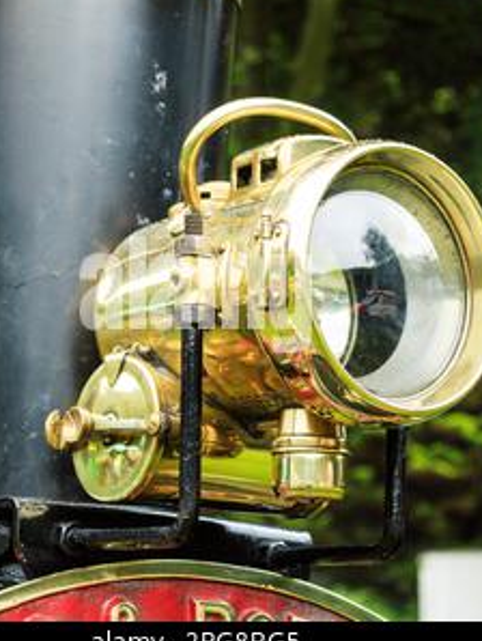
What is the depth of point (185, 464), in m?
1.909
